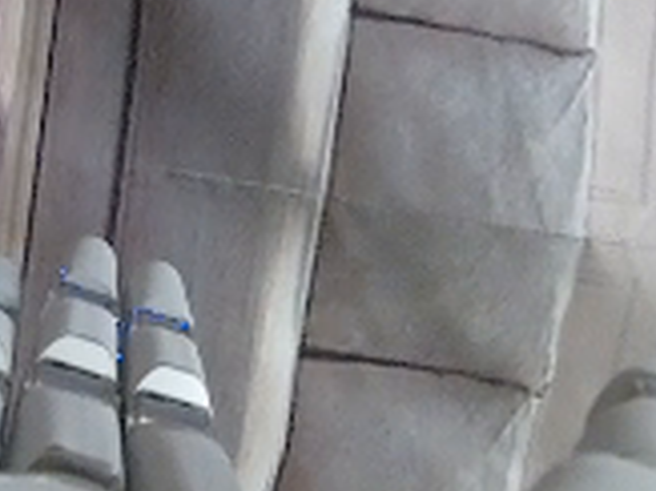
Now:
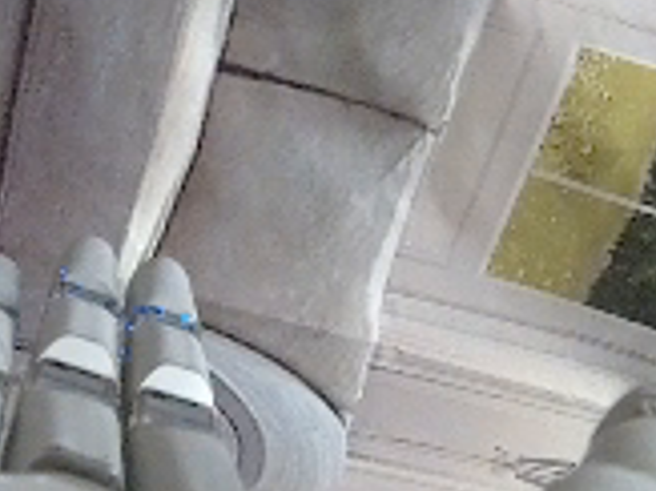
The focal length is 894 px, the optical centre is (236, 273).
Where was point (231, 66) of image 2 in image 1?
[313, 351]
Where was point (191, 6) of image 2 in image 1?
[265, 296]
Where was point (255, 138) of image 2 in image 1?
[346, 423]
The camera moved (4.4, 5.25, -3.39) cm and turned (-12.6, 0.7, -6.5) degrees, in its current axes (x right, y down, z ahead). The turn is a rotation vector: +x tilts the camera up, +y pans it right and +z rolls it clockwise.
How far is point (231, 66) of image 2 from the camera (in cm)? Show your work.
Match in image 1: (313, 351)
Lens distortion: small, but non-square pixels can throw off triangulation
Depth by eye ≈ 57.6 cm
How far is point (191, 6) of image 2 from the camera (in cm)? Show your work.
Match in image 1: (265, 296)
Lens distortion: small, but non-square pixels can throw off triangulation
Depth by eye ≈ 56.0 cm
